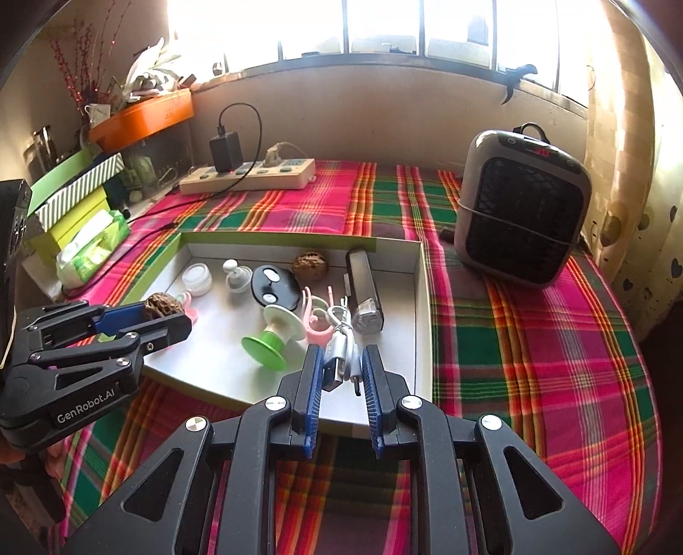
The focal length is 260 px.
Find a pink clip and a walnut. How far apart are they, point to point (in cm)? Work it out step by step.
Pink clip: at (316, 307), depth ≈ 19.3 cm
Walnut: at (309, 267), depth ≈ 20.4 cm
Offset in the image plane ≈ 3.1 cm
Depth offset = 20.4 - 19.3 = 1.1 cm
Total distance = √(offset in the image plane² + depth offset²) = √(3.1² + 1.1²) = 3.3 cm
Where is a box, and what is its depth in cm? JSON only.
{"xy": [209, 366], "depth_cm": 16.8}
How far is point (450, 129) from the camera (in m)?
0.387
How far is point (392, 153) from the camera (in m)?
0.449
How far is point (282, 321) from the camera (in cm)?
16.4
